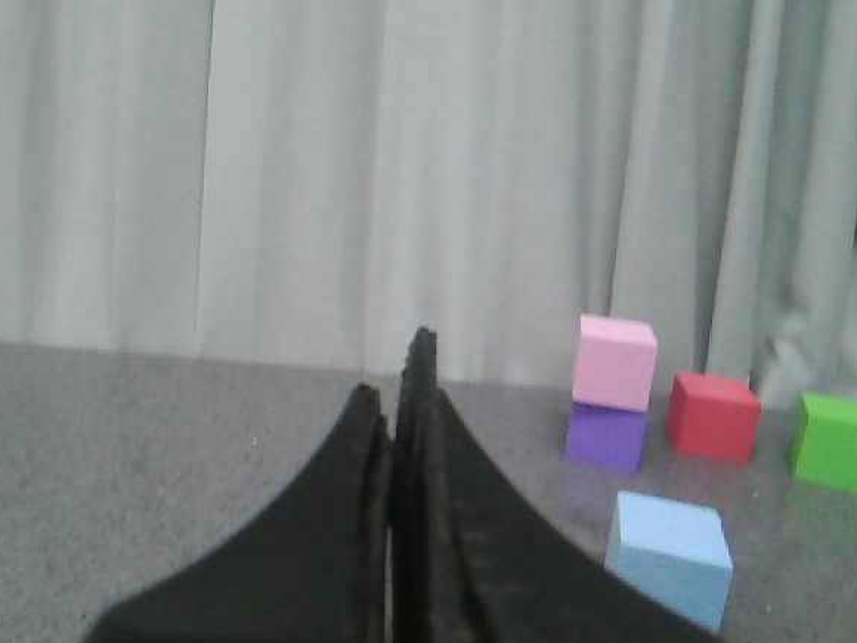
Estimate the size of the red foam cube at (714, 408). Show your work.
Physical span ~ 7.5 cm
Opposite edges: (705, 456), (720, 377)
Span in pixels = sqrt((720 - 705)**2 + (456 - 377)**2) = 80 px
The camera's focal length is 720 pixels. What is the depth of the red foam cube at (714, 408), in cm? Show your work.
Distance = focal length * physical span / span in pixels = 720 * 7.5 / 80 = 67.5 cm
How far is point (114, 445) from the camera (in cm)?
59.2
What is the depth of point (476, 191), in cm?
75.1
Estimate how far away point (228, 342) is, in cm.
79.0
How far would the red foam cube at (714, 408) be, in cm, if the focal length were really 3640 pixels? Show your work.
Distance = focal length * physical span / span in pixels = 3640 * 7.5 / 80 = 341.2 cm
